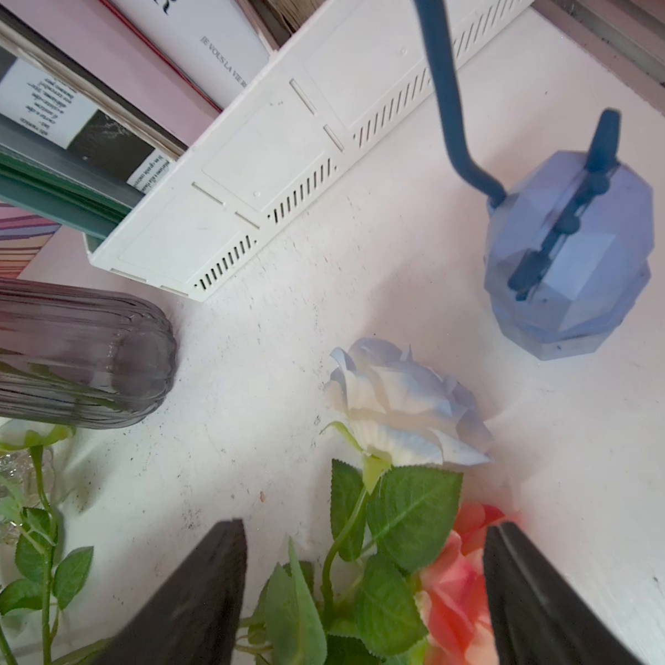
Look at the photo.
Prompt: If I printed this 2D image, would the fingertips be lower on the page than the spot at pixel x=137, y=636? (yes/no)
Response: No.

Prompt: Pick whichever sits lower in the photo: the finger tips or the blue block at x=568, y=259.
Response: The finger tips.

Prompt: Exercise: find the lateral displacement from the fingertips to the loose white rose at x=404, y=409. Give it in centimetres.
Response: Right 1.4 centimetres.

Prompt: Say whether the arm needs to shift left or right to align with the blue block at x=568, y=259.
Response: Right.

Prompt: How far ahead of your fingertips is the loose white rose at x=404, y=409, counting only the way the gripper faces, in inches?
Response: 3.0 inches.

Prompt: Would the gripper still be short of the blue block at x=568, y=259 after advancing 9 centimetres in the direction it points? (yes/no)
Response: No.

